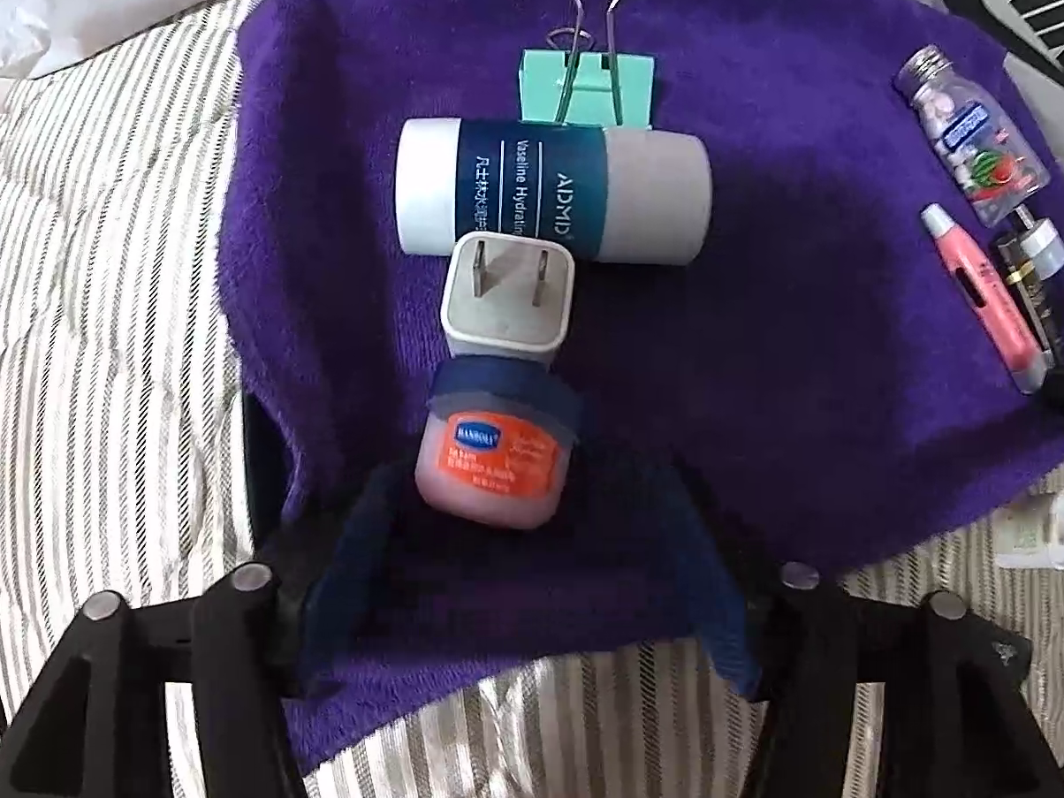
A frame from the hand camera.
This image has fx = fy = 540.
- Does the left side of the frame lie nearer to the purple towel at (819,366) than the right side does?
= no
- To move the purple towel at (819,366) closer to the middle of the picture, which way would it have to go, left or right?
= left
